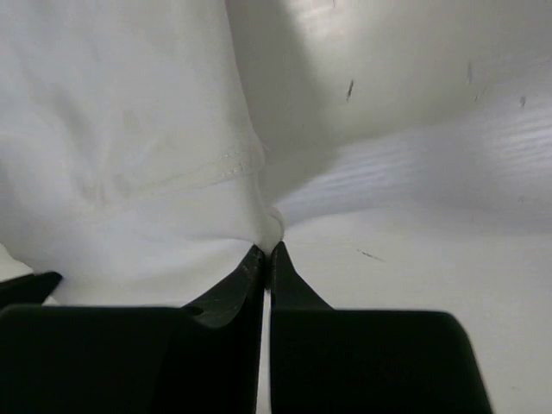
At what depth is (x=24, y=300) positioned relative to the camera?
295 millimetres

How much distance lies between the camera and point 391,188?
0.169 metres

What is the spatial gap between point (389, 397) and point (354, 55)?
0.444 ft

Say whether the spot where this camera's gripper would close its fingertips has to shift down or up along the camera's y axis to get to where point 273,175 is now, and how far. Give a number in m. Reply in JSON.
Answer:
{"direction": "up", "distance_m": 0.036}

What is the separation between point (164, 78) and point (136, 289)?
0.639 ft

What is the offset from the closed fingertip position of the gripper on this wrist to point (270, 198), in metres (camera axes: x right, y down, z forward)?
(-0.002, -0.023, 0.047)

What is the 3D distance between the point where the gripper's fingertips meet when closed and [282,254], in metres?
0.025

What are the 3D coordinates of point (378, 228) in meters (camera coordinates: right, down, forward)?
(0.052, 0.012, 0.186)

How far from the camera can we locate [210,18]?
0.478ft

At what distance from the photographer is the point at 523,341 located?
0.665ft

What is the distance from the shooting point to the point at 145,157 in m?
0.207

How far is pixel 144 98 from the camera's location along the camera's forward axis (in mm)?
183

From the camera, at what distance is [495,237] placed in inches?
6.59

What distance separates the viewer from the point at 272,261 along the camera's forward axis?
0.119 metres

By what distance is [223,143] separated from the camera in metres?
0.182

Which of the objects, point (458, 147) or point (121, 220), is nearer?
point (458, 147)

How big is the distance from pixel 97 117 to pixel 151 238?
0.300ft

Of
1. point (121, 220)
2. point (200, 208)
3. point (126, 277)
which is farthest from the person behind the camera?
point (126, 277)

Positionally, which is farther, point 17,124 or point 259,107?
point 17,124

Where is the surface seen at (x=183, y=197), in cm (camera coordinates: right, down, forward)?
(-6.3, -0.6, 21.4)

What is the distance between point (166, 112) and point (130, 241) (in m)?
0.122

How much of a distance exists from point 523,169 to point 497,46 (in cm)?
5.4

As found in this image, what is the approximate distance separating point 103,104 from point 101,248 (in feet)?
0.434

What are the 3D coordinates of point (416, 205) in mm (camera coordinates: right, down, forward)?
(67, 0, 170)

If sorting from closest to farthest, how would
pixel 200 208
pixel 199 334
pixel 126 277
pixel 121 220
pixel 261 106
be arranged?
1. pixel 199 334
2. pixel 261 106
3. pixel 200 208
4. pixel 121 220
5. pixel 126 277

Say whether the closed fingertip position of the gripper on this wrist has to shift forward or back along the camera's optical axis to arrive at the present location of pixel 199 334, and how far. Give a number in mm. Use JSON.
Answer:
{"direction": "back", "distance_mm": 106}
